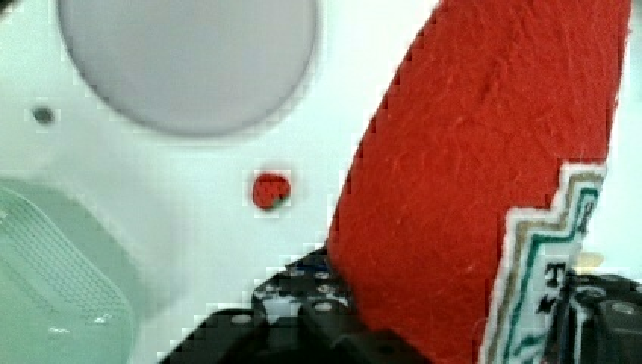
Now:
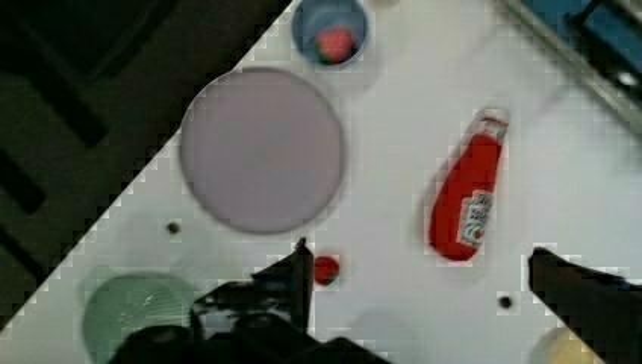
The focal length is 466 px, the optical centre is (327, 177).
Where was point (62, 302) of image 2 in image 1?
out of view
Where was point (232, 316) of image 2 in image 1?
on the gripper
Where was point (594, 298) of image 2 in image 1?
on the gripper
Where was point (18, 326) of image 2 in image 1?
out of view
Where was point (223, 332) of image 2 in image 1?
on the gripper
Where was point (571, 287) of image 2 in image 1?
on the gripper
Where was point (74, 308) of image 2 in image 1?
out of view
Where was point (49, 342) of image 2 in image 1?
out of view
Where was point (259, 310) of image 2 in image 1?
on the gripper
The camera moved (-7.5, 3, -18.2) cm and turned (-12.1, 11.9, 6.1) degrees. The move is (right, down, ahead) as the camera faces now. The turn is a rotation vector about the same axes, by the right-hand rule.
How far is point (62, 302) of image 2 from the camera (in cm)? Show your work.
In image 1: out of view, so can't triangulate
Depth by eye ≈ 60.4 cm
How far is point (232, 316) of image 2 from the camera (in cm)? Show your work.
In image 1: it moves with the camera, so can't triangulate
Depth by eye ≈ 10.4 cm
